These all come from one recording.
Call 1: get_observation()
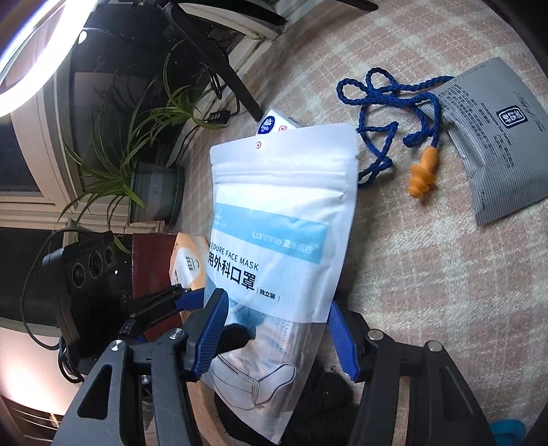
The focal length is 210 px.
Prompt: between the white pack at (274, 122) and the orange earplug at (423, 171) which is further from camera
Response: white pack

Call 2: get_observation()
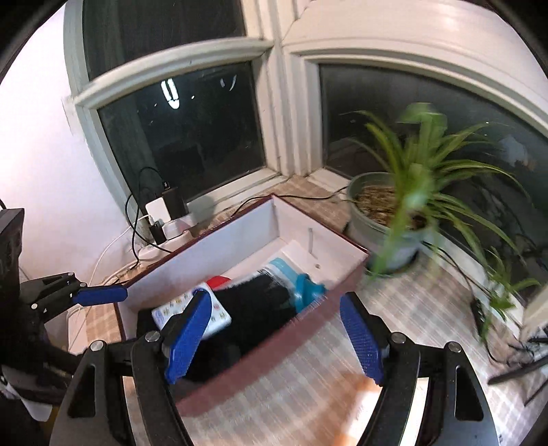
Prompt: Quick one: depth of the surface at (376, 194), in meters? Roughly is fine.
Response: 0.33

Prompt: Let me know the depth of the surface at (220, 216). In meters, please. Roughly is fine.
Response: 0.48

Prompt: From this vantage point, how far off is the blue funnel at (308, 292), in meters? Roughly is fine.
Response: 0.25

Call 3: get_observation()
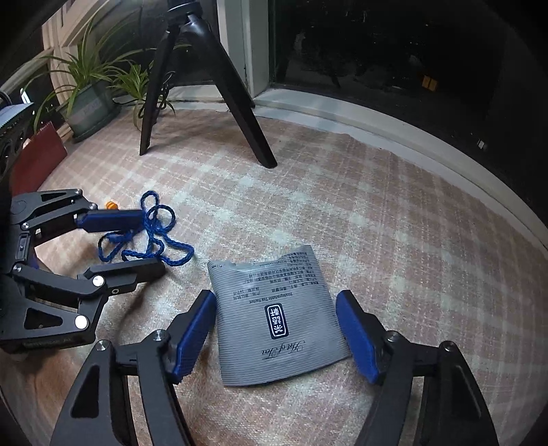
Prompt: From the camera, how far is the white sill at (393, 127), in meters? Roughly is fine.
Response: 0.21

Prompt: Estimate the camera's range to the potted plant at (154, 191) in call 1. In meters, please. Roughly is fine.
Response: 0.37

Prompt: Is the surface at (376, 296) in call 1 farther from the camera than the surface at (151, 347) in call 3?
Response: Yes

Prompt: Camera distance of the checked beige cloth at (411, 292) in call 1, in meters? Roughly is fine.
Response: 0.09

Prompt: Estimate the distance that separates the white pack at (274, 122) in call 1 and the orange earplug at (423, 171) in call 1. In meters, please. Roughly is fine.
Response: 0.10

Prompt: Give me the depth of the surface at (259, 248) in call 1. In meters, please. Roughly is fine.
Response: 0.12

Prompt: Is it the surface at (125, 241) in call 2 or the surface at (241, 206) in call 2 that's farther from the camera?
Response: surface at (241, 206) in call 2

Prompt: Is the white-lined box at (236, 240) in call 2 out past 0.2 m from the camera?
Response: Yes

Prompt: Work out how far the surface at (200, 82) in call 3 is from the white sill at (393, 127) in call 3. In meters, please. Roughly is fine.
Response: 0.33

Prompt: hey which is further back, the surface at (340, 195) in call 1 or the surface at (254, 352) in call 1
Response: surface at (254, 352) in call 1

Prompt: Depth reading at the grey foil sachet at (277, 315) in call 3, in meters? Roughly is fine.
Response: 0.11

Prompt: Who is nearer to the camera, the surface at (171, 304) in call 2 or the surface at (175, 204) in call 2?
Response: surface at (171, 304) in call 2

